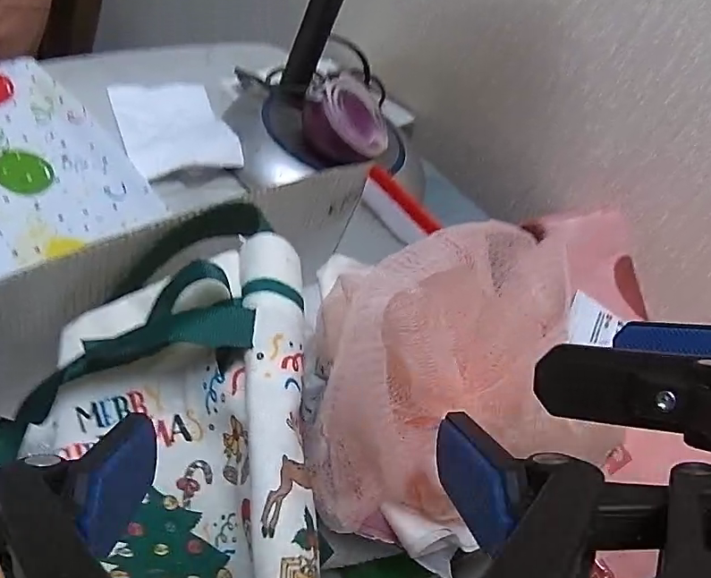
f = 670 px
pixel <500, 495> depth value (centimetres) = 11.1
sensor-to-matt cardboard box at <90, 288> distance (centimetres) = 29.1
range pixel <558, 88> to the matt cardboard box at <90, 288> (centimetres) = 45.5
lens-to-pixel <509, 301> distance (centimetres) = 25.9
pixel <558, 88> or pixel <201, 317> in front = pixel <201, 317>
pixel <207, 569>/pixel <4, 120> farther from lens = pixel <4, 120>
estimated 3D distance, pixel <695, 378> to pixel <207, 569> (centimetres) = 18.9
